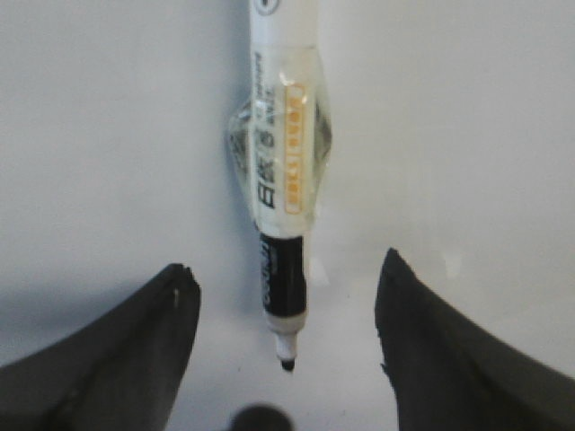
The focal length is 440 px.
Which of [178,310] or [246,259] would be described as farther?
[246,259]

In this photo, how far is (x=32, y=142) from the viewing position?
134 millimetres

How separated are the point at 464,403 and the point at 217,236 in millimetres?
100

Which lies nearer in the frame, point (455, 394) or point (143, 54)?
point (455, 394)

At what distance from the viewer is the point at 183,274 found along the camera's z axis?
0.11m

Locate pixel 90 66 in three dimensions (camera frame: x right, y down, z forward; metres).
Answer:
(-0.056, -0.037, 0.126)

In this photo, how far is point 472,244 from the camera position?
0.17m

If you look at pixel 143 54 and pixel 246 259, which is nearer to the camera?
pixel 143 54

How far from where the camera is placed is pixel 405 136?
0.474 feet

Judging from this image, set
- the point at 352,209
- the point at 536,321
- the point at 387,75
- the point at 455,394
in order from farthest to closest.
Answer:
the point at 536,321 > the point at 352,209 > the point at 387,75 > the point at 455,394

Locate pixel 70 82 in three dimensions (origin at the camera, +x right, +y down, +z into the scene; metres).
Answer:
(-0.063, -0.033, 0.128)

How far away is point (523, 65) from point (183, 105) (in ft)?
0.34

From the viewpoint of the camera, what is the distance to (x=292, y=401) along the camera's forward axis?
20.0cm

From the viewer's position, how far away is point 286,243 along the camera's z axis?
134 mm

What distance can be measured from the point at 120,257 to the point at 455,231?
12.1cm

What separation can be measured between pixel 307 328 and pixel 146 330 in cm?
10.0

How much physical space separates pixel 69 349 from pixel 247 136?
0.246ft

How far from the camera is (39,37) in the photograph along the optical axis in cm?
12.1

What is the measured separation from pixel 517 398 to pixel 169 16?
118 millimetres

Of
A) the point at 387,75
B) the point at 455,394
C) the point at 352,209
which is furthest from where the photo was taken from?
the point at 352,209

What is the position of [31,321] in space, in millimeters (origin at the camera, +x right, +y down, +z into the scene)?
(-95, 47, 165)

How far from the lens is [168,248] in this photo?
0.511ft

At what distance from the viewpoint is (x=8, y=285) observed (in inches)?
6.17
